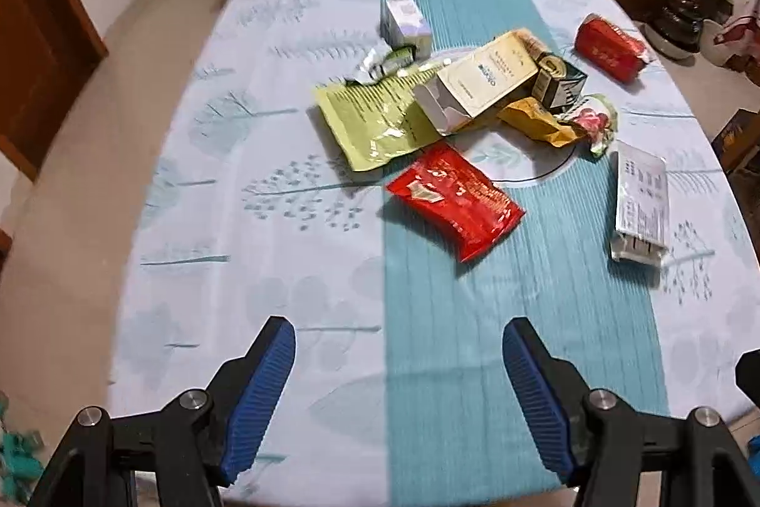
| the red packet near column 440, row 184 len (mm) | 103 |
| sensor-to-red packet near column 440, row 184 distance (mm) | 337 |
